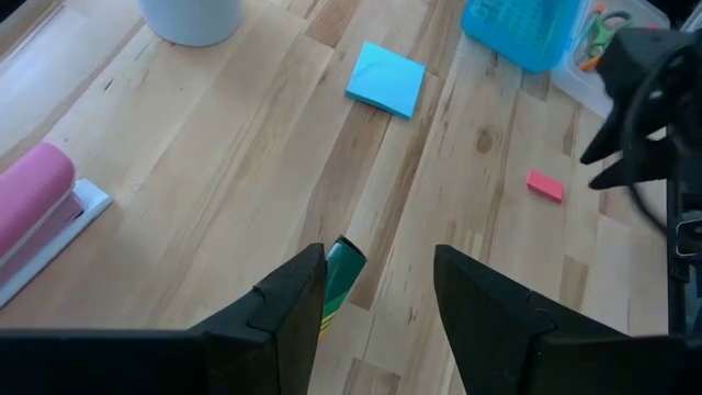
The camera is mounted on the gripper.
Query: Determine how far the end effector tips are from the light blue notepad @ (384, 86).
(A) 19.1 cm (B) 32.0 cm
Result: (B)
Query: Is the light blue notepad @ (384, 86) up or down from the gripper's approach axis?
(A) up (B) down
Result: (A)
